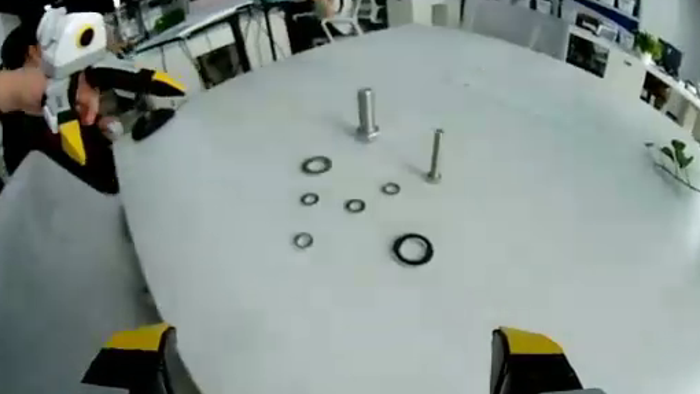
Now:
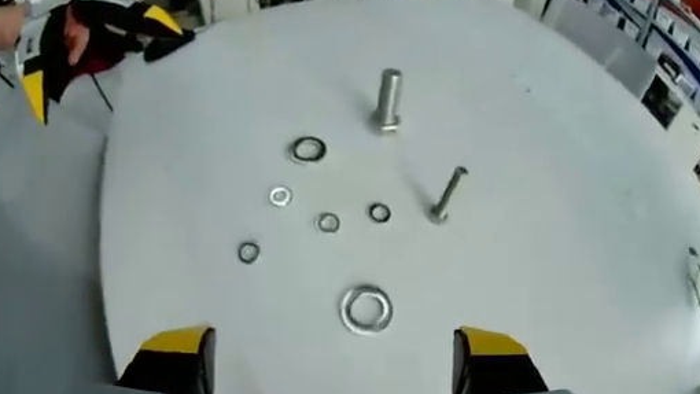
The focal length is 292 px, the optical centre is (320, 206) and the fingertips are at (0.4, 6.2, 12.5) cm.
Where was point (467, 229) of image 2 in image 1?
[458, 180]
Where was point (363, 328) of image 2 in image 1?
[414, 263]
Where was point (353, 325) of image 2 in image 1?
[406, 263]
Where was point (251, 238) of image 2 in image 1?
[301, 231]
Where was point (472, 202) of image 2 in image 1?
[454, 163]
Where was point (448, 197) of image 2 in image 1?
[436, 156]
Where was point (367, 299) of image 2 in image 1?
[410, 243]
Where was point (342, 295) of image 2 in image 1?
[389, 246]
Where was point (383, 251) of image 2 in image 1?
[405, 211]
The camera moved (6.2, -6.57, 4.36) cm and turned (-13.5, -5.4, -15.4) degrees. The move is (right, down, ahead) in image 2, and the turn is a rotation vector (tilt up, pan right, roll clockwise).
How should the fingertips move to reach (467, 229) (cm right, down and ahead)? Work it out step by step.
Same point in image 1: (458, 180)
Lens distortion: significant, but it mostly cancels in the depth
Corrected for the turn = (458, 180) rotated by (13.5, 5.4, 15.4) degrees = (511, 151)
Disparity in y = 151 - 229 = -78 px
Pixels from centre = 151 - 206 = -55 px
Depth = (focal length · move down - pixels from centre · move ahead) / disparity = (292 · (-6.57) - (-55) · 4.36) / (-78) = (-1918.44 - (-239.8)) / (-78) = -1678.64 / (-78) = 21.5 cm
Right of the camera ≈ 11.9 cm
Down from the camera ≈ 1.9 cm
Offset = (right, down, depth) - fingertips = (11.9, 1.9, 21.5) - (0.4, 6.2, 12.5) = (11.5, -4.3, 9.0) cm
Between the fingers? no
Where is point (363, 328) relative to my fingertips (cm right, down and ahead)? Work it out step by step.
Same point in image 1: (414, 263)
Lens distortion: small
Corrected for the turn = (414, 263) rotated by (13.5, 5.4, 15.4) degrees = (432, 222)
Disparity in y = 222 - 328 = -106 px
Pixels from centre = 222 - 206 = 16 px
Depth = (focal length · move down - pixels from centre · move ahead) / disparity = (292 · (-6.57) - 16 · 4.36) / (-106) = (-1918.44 - 69.76) / (-106) = -1988.2 / (-106) = 18.8 cm
Right of the camera ≈ 3.0 cm
Down from the camera ≈ 8.4 cm
Offset = (right, down, depth) - fingertips = (3.0, 8.4, 18.8) - (0.4, 6.2, 12.5) = (2.6, 2.2, 6.3) cm
Between the fingers? no
